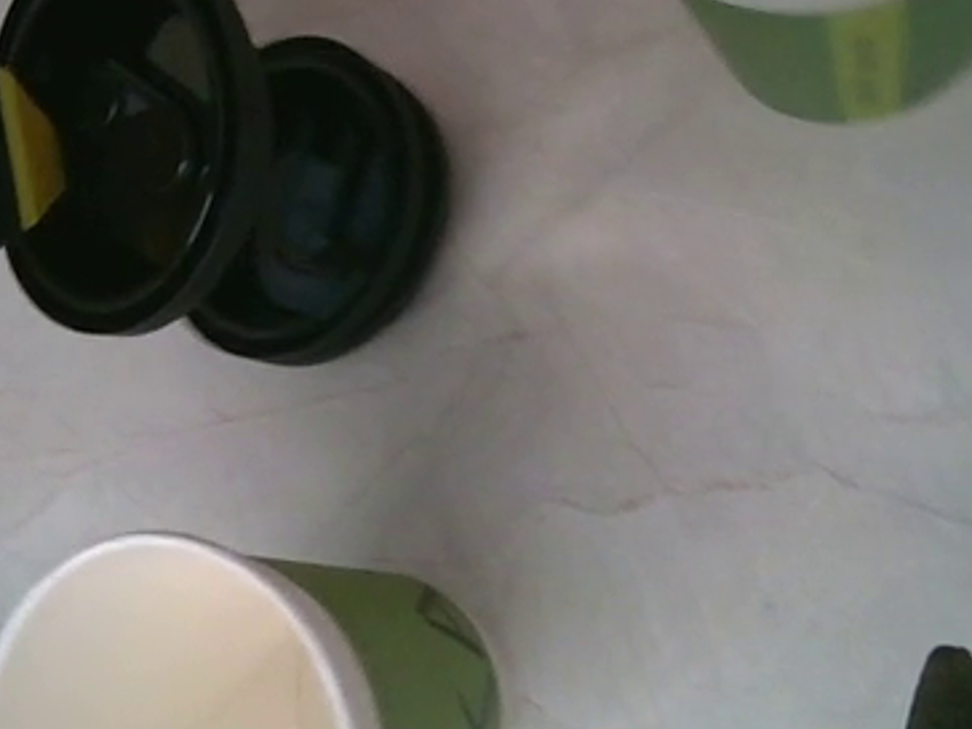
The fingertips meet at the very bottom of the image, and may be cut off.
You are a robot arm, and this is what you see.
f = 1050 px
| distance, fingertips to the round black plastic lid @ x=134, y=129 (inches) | 7.0 |
